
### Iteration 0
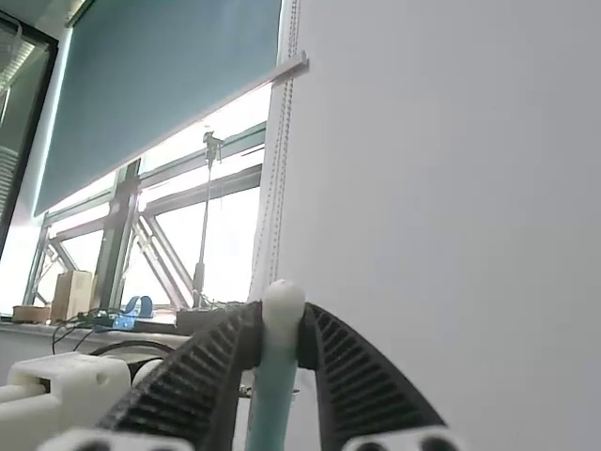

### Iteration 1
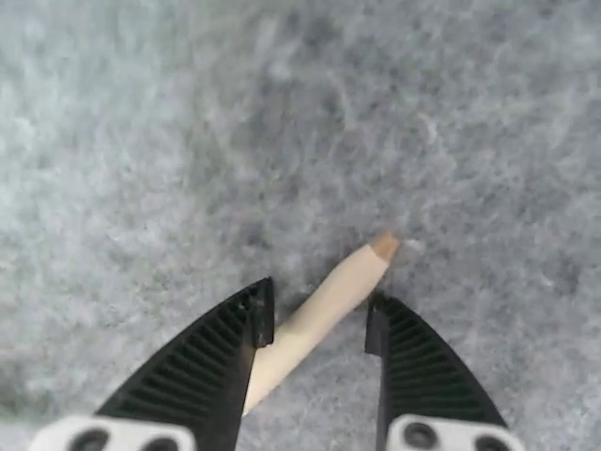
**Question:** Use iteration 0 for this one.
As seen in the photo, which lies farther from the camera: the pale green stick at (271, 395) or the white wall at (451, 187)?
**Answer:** the white wall


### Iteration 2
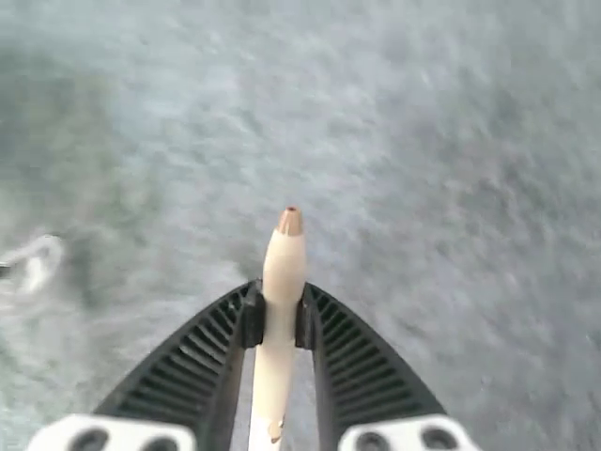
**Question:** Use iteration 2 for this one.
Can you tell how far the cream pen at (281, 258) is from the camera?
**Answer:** 4.7 in

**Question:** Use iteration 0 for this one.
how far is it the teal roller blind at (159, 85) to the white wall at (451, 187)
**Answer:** 39.7 in

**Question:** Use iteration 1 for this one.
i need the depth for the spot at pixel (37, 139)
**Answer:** 4.2 in

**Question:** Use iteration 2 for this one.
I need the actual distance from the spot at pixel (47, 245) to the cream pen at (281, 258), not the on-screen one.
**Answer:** 8.6 in

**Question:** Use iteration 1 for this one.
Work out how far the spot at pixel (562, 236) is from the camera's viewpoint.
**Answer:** 4.3 in

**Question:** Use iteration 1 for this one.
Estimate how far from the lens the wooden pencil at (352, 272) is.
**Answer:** 4.4 in

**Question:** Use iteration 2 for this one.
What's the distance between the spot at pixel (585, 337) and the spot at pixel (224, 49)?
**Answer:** 9.7 in

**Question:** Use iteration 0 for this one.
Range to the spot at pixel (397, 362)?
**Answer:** 20.9 in

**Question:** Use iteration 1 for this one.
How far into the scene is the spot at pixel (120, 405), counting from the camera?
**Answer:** 3.1 in

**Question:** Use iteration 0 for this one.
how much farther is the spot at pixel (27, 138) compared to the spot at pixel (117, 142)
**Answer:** 23.4 in

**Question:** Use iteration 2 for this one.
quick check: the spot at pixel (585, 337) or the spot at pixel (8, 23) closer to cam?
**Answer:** the spot at pixel (585, 337)

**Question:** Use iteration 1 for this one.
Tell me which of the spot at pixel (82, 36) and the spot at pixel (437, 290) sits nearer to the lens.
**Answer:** the spot at pixel (82, 36)

